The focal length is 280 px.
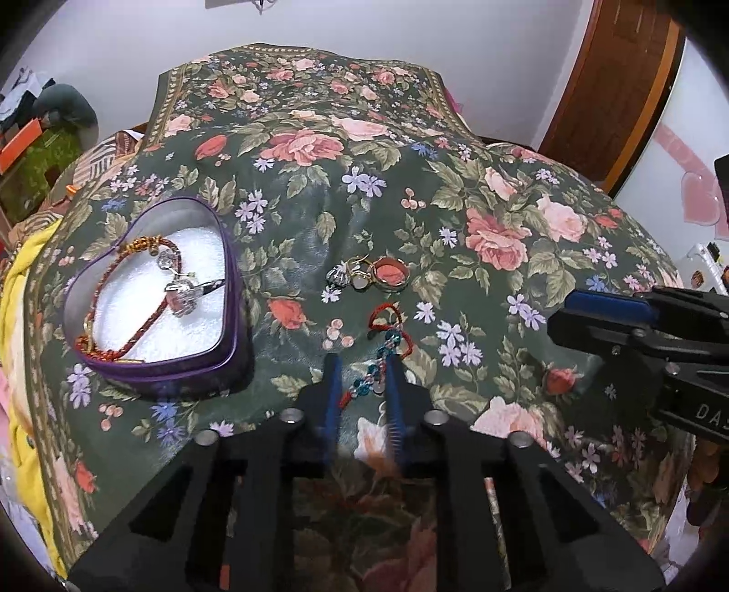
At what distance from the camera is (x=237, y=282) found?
0.108 m

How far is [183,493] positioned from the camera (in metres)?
0.045

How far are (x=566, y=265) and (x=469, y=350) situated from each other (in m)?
0.105

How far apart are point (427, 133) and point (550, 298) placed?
0.473 meters

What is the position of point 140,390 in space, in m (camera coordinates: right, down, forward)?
(-0.095, 0.041, 0.084)

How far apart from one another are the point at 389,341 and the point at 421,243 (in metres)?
0.073

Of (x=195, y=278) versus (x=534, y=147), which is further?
(x=534, y=147)

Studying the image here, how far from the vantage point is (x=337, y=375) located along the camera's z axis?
103mm

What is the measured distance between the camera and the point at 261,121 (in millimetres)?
189

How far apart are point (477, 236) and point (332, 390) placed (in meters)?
0.148

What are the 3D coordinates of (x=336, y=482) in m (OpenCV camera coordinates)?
(-0.011, 0.071, 0.087)

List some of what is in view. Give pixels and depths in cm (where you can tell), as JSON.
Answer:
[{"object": "purple heart-shaped tin", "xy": [160, 364], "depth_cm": 7.5}, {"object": "red braided bracelet", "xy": [137, 330]}, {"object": "clear stone ring", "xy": [182, 294]}, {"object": "wooden door", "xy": [615, 91]}]

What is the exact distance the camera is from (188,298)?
0.306 feet

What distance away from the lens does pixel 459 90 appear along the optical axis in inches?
50.24

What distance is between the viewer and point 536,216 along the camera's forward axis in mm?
183

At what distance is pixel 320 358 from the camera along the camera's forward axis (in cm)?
11.6

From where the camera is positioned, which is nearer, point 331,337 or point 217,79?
point 331,337

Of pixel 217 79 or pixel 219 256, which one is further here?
pixel 217 79
